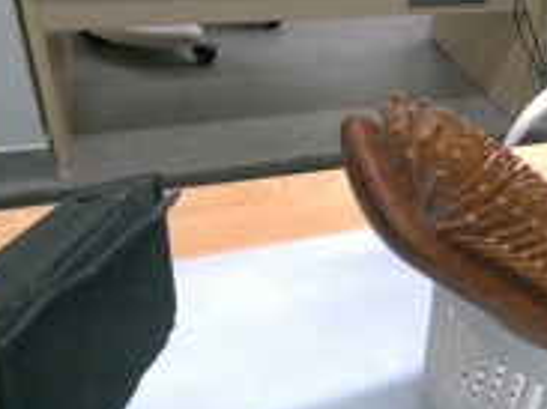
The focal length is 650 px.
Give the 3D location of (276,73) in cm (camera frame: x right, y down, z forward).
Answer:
(1.3, -38.3, 189.6)

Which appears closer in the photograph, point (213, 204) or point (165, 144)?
point (213, 204)

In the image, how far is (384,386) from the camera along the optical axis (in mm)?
326

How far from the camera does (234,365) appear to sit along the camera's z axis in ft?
1.12

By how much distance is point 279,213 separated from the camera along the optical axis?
461 millimetres

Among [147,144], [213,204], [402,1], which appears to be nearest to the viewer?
[213,204]

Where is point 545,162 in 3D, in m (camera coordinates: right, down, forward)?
(0.227, -0.034, 0.512)

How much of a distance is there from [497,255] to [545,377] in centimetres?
6.3

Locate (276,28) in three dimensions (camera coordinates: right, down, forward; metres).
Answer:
(0.014, -0.583, 2.145)

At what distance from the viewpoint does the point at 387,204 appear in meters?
0.19

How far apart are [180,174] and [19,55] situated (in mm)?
395

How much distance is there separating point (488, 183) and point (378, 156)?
0.04 metres

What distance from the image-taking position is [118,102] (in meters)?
1.75

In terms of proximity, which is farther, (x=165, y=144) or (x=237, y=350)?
(x=165, y=144)

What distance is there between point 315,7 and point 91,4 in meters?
0.46

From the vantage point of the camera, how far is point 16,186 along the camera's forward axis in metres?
1.46

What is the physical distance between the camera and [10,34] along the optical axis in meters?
1.31

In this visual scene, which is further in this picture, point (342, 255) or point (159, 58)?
point (159, 58)

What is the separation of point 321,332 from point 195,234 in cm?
12.7

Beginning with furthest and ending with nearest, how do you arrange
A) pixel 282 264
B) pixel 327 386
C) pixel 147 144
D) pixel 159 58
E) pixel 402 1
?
pixel 159 58
pixel 147 144
pixel 402 1
pixel 282 264
pixel 327 386

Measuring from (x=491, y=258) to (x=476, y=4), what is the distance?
1.47m

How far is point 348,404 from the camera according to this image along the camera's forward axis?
12.57 inches

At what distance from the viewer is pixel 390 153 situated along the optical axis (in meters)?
0.20
